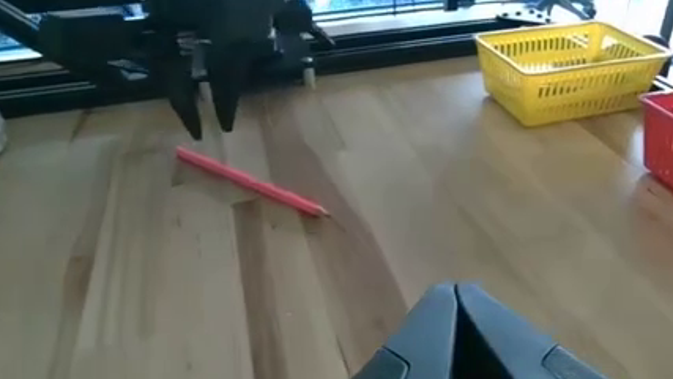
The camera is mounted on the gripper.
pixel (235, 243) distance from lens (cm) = 34.7
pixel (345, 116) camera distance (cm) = 49.5
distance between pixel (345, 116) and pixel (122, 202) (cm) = 20.8
